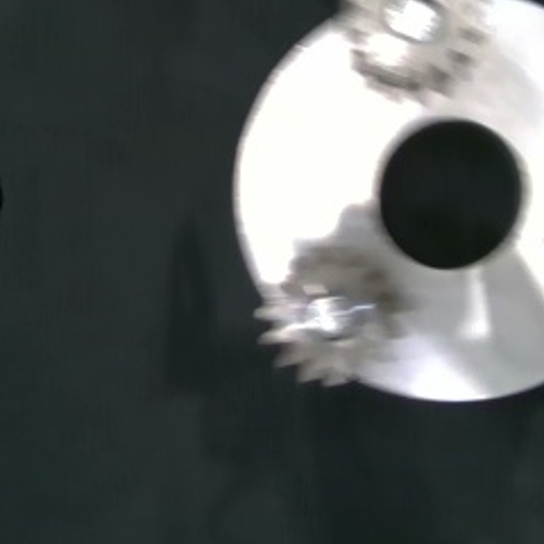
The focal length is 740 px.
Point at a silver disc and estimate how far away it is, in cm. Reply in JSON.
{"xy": [499, 323], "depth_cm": 23.7}
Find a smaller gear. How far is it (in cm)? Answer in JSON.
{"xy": [409, 19], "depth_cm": 21.6}
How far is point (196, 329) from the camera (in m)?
0.260
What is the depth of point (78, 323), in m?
0.266
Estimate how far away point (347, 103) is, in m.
0.243
